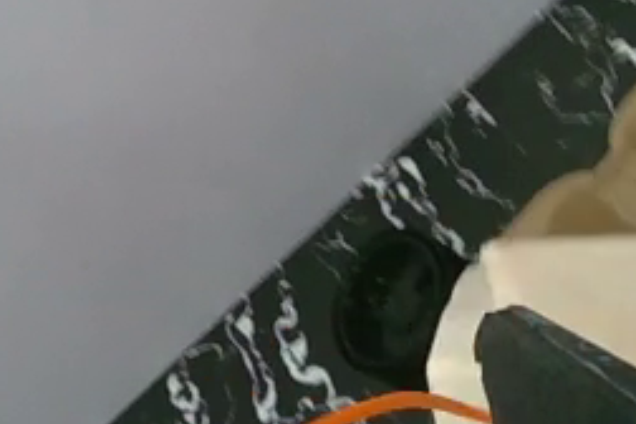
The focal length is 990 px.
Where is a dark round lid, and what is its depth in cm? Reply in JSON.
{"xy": [400, 306], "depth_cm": 59.1}
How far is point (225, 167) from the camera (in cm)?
70.8
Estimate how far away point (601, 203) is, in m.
0.539
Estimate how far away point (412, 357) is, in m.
0.558
